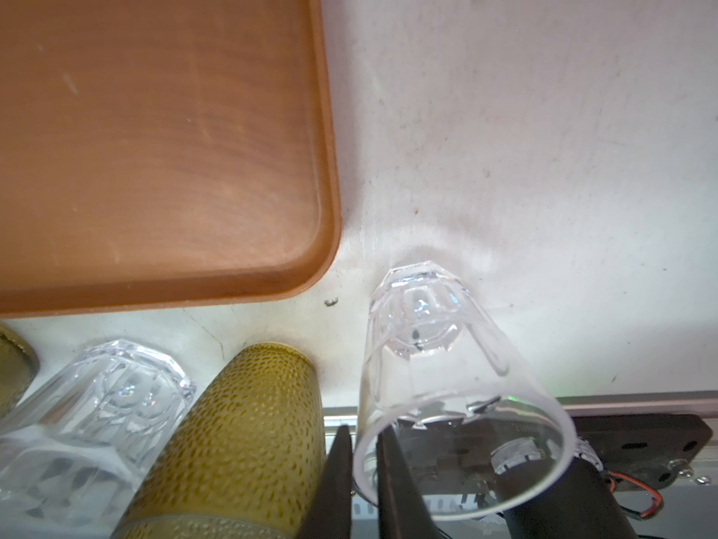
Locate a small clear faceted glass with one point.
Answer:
(436, 364)

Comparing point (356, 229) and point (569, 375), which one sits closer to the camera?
point (356, 229)

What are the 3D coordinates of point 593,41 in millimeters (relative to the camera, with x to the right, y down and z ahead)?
(75, -68, 95)

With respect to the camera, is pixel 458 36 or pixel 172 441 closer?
pixel 458 36

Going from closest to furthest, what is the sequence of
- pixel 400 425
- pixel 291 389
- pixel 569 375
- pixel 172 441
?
pixel 400 425
pixel 172 441
pixel 291 389
pixel 569 375

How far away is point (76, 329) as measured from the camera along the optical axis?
0.525 feet

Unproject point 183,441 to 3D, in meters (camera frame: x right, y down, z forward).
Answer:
(-0.065, 0.060, 0.112)

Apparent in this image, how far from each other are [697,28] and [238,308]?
0.198 meters

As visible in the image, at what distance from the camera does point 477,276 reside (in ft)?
0.458

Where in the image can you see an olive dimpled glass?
[246, 420]

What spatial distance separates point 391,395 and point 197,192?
100 millimetres

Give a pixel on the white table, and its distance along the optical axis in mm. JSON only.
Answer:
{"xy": [553, 139], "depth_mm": 110}

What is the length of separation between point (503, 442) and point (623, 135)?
0.124 m

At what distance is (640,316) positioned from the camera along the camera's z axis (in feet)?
0.494

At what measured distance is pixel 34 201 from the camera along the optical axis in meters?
0.119

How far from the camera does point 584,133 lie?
109 mm

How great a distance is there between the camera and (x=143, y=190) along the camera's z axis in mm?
117

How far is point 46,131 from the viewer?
107 millimetres

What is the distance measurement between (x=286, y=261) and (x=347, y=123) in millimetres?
59

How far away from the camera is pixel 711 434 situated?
0.183 m
